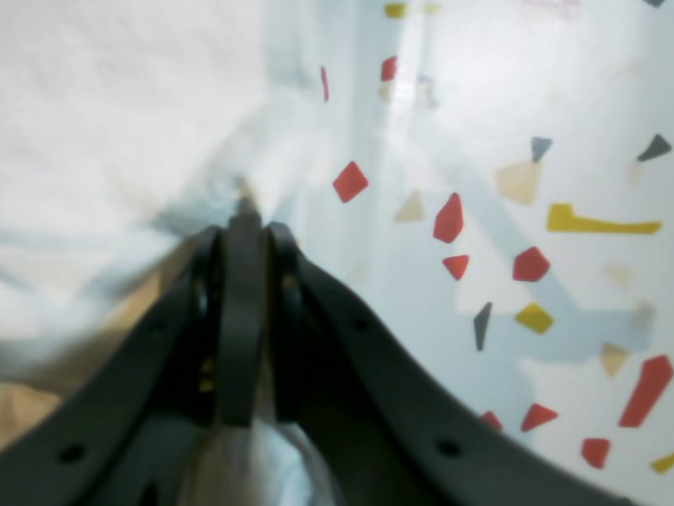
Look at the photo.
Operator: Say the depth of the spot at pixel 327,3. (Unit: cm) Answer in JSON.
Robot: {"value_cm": 9.8}
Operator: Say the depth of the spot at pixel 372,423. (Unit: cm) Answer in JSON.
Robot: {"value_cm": 6.6}
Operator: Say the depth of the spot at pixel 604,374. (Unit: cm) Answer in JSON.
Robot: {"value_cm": 13.0}
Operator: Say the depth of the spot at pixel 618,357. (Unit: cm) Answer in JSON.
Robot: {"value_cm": 13.0}
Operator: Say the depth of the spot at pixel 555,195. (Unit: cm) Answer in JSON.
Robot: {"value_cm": 11.7}
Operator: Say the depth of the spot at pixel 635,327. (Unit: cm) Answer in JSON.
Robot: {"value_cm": 13.0}
